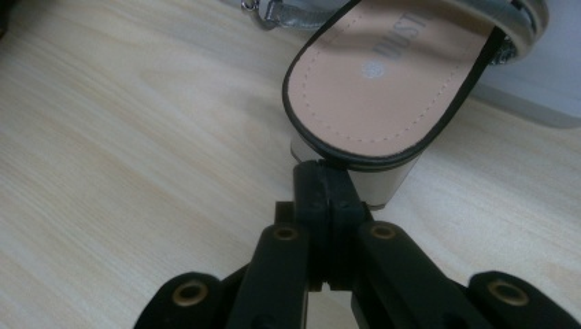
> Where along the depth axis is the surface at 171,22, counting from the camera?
About 7.5 inches.
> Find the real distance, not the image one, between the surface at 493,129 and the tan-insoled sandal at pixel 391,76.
Estimated: 3.6 inches.
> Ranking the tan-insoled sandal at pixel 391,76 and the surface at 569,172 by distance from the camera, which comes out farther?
The surface at 569,172, by depth.
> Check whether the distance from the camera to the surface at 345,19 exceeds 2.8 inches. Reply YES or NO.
YES.
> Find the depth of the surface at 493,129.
Estimated at 5.9 inches.
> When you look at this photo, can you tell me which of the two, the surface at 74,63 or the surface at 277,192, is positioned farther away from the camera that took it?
The surface at 74,63, by depth.
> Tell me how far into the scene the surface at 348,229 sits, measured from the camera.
I'd estimate 3.0 inches.
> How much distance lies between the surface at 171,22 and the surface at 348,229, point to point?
Just about 7.2 inches.
